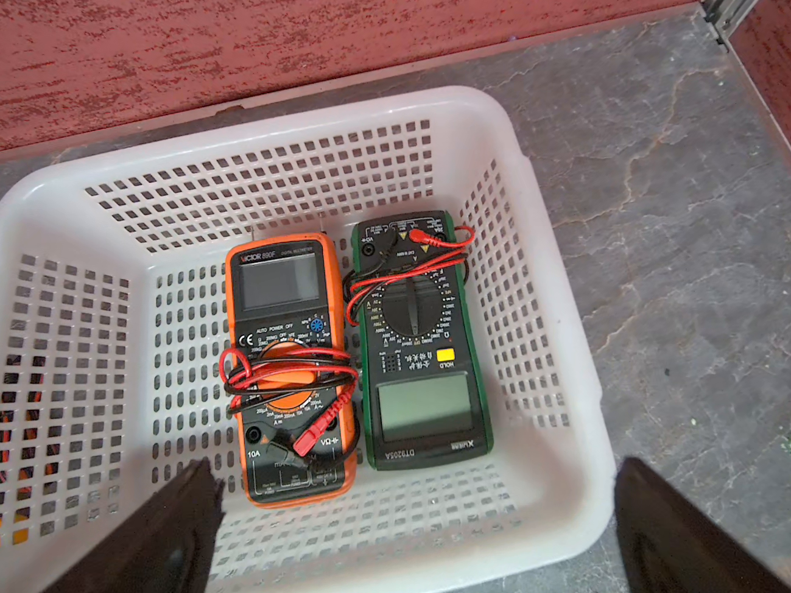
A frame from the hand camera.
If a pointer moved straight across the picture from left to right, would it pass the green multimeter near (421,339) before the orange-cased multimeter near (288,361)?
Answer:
no
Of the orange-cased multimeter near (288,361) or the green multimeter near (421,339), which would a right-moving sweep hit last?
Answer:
the green multimeter
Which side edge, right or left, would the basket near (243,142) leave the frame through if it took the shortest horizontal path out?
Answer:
left
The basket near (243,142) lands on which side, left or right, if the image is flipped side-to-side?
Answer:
right
